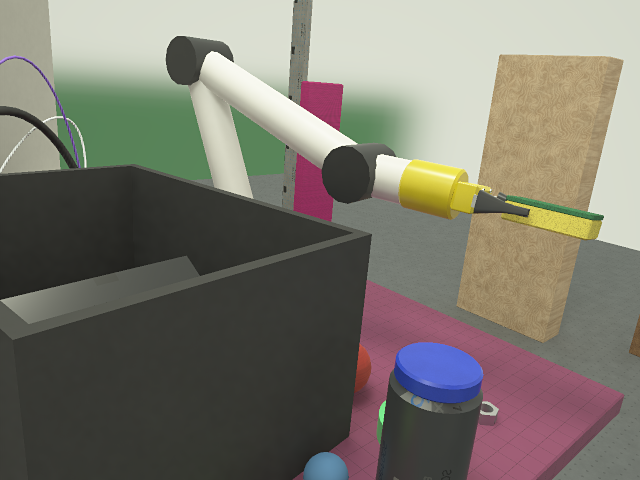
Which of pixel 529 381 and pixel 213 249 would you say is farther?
pixel 529 381

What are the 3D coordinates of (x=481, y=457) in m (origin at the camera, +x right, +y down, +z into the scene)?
(0.163, 0.219, 0.516)

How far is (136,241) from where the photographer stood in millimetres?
718

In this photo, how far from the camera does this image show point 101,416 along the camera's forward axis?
29.3 centimetres

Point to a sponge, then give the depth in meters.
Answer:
(556, 218), 0.541 meters

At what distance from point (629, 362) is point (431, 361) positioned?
236.7cm

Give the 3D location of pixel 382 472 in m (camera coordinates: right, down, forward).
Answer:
(0.050, 0.185, 0.406)

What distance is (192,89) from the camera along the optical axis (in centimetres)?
82.8

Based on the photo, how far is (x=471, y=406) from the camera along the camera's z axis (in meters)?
0.369

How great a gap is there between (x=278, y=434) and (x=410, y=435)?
0.119 meters

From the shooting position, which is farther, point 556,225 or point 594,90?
point 594,90

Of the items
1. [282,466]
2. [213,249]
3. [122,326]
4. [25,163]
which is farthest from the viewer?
[25,163]

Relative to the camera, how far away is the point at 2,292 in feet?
1.988

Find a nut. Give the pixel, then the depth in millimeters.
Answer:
(488, 414), 564 millimeters

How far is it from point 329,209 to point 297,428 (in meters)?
1.263

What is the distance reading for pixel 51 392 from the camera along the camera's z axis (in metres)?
0.266

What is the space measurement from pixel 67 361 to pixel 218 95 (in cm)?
61.1

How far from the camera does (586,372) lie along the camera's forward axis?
7.188 feet

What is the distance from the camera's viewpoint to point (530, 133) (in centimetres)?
231.9
